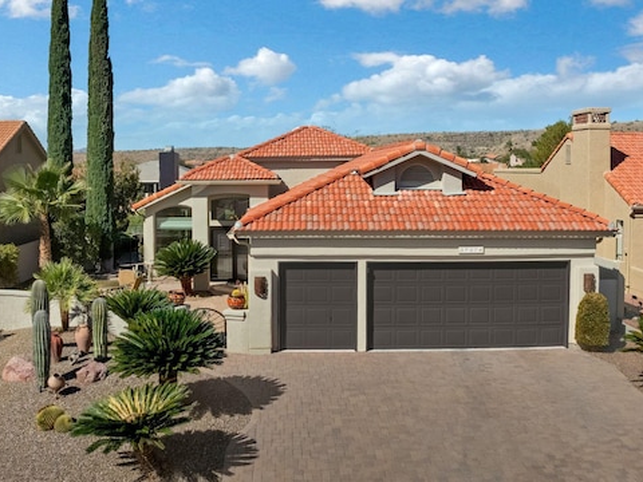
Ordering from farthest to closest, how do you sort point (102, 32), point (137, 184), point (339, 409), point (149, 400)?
1. point (137, 184)
2. point (102, 32)
3. point (339, 409)
4. point (149, 400)

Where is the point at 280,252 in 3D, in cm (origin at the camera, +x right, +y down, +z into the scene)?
(-110, 31, 1735)

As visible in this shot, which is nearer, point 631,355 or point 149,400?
point 149,400

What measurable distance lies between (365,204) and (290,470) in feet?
30.0

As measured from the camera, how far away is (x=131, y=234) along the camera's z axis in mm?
39550

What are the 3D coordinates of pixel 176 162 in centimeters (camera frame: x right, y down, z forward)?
(-877, -473, 3870)

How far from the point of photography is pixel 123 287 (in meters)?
25.8

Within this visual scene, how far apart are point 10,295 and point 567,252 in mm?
16406

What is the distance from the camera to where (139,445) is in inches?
396

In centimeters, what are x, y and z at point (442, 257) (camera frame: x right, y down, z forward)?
(331, 46, 1774)

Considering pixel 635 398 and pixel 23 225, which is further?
pixel 23 225

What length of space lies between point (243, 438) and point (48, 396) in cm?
479

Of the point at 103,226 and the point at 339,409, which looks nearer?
the point at 339,409

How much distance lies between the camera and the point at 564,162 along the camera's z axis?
99.5 feet

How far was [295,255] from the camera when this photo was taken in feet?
57.0

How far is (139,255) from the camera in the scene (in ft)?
116

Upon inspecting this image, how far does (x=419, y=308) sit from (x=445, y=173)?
417cm

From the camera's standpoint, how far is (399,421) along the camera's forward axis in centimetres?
1309

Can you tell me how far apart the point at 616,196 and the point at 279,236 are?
16.8 meters

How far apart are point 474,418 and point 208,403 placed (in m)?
5.58

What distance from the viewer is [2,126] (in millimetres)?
29795

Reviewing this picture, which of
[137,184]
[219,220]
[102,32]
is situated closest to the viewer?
[219,220]

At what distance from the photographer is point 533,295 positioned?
59.6ft
